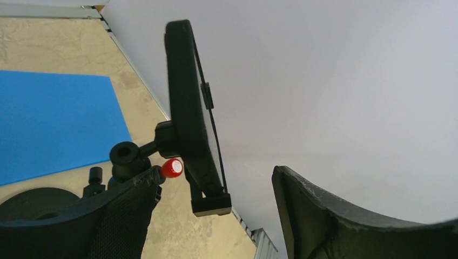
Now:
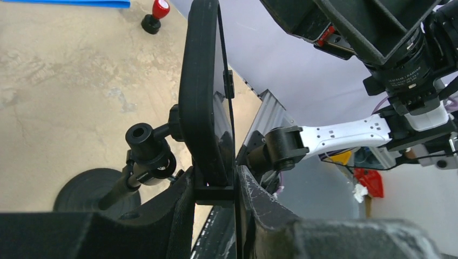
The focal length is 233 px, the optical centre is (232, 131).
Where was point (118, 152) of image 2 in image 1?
out of view
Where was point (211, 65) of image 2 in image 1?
moved
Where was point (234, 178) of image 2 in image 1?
on the gripper
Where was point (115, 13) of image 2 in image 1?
hidden
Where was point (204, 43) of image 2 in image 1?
moved
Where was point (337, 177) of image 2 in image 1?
out of view
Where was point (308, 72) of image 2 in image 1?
hidden
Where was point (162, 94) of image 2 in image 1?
out of view
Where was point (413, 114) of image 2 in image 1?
out of view
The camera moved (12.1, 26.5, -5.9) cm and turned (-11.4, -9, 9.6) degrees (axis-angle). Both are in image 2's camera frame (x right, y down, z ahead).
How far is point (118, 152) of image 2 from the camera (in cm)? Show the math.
Same point in image 1: out of view, so can't triangulate
Depth by eye ≈ 38.5 cm
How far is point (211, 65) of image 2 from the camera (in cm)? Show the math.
Same point in image 1: it moved, so can't triangulate
Depth by eye ≈ 8.2 cm
